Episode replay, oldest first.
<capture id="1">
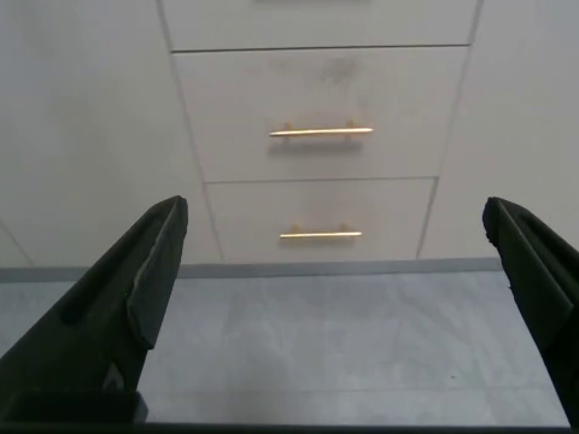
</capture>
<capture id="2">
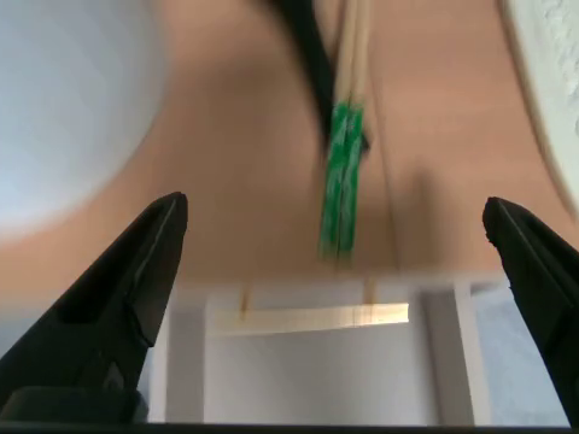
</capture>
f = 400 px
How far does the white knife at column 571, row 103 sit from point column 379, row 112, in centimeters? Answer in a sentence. distance from point column 379, row 112 to the white knife at column 571, row 103 is roughly 9.3 cm
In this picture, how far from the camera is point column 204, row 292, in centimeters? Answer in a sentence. Looking through the camera, point column 204, row 292 is about 17.4 cm away.
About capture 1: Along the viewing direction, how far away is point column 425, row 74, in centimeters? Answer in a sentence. From the lens, point column 425, row 74 is about 54.3 cm away.
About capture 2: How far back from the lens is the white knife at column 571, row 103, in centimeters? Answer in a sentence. The z-distance from the camera to the white knife at column 571, row 103 is 18.3 cm.
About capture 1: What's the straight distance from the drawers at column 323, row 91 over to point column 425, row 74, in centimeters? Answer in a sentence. The direct distance between the drawers at column 323, row 91 and point column 425, row 74 works out to 14.5 cm.
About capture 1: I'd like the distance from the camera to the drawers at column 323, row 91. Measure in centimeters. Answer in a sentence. The camera's distance to the drawers at column 323, row 91 comes out to 56.1 cm.
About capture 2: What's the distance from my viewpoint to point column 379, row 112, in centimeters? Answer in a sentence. Point column 379, row 112 is at a depth of 19.5 cm.
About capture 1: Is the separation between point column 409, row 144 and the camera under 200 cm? yes
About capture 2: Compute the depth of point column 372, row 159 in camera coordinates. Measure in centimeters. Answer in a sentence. Point column 372, row 159 is at a depth of 18.8 cm.
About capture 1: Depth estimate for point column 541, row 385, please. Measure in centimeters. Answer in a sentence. The scene depth at point column 541, row 385 is 64.1 cm.
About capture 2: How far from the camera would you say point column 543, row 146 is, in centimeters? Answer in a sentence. Relative to the camera, point column 543, row 146 sits at a depth of 18.1 cm.
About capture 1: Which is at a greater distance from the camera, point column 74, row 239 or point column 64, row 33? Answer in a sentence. Depth comparison of point column 74, row 239 and point column 64, row 33: the farther is point column 74, row 239.
